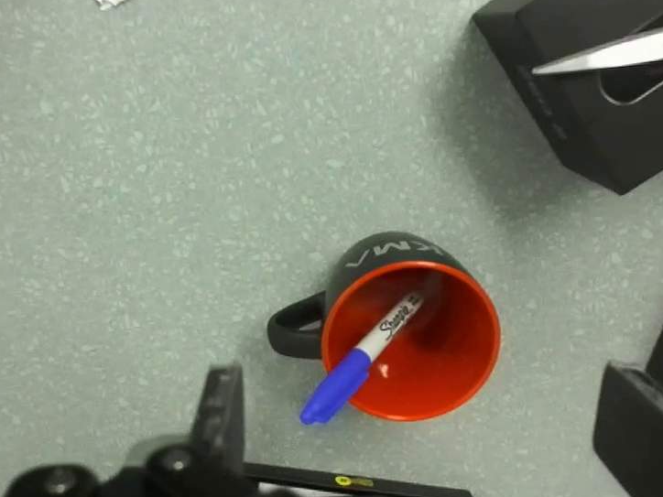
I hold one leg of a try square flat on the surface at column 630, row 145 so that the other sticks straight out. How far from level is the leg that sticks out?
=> roughly 76 deg
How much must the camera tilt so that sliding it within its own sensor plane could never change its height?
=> roughly 17 deg
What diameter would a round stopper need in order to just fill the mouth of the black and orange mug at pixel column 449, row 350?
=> roughly 3 in
